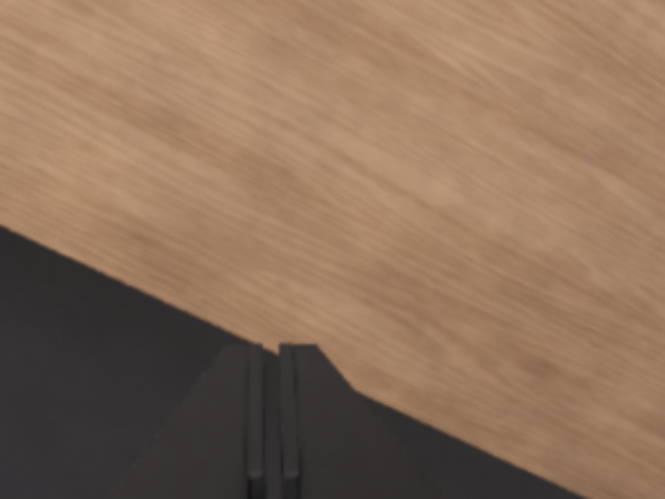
Query: From the camera, how far is the spot at (338, 225) in centimeters? Tell me briefly.
Result: The camera is 47.7 centimetres from the spot at (338, 225).
Query: Looking at this photo, what's the depth of the spot at (625, 39) in centimeters? Tell me briefly.
Result: Looks like 44.2 centimetres.
Query: Is the spot at (293, 113) nearer to the point the photo was taken from than the spot at (174, 354)? Return a boolean.
Result: true
Query: Tell me the distance between the camera and the spot at (192, 205). [centimeters] Tell me briefly.
Result: Roughly 46.5 centimetres.
Query: How far do you reckon the spot at (230, 250) is from the spot at (293, 113) in centimeters? Tell me briefly.
Result: ~7.8 centimetres
Query: Give the depth of the spot at (219, 257) relative to the camera. [centimeters] Tell me briefly.
Result: About 48.0 centimetres.
